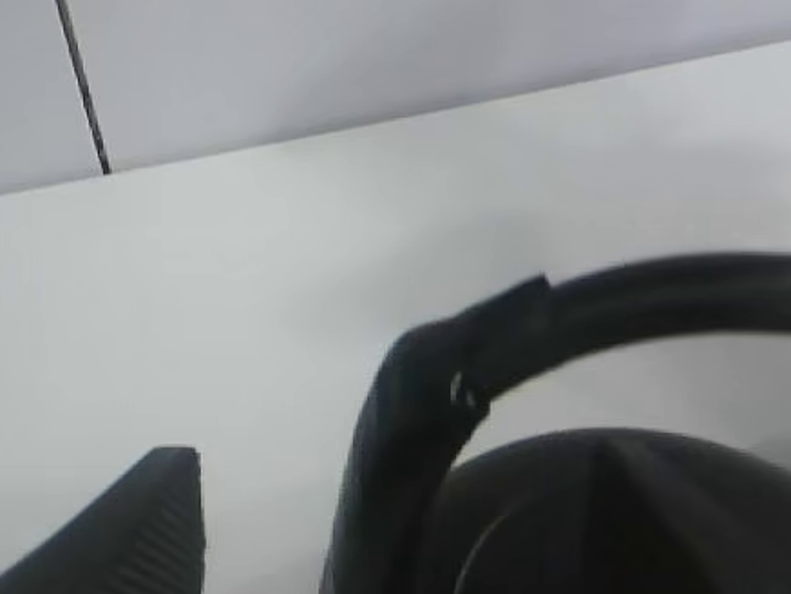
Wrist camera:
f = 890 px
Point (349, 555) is 115 millimeters above the table.
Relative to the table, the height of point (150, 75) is 45 millimeters.
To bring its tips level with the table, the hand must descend 117 millimeters.
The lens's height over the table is 217 millimeters.
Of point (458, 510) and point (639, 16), point (639, 16) is lower.
